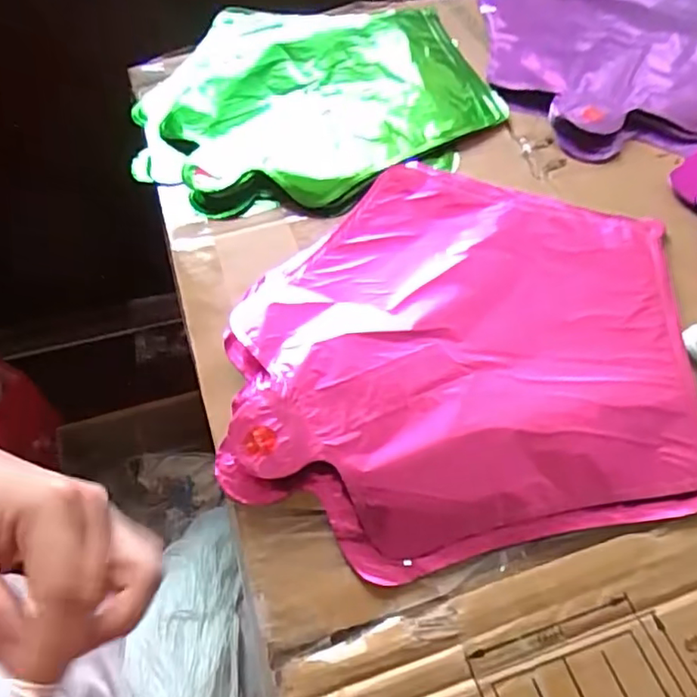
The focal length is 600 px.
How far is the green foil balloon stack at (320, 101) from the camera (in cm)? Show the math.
Opposite edges: (131, 113), (508, 113)
Real size ≈ 29.0 cm
Size in pixels = 508 − 131 = 377 px
Depth = focal length × real size ÷ size in pixels = 600 × 29.0 ÷ 377 = 46.2 cm
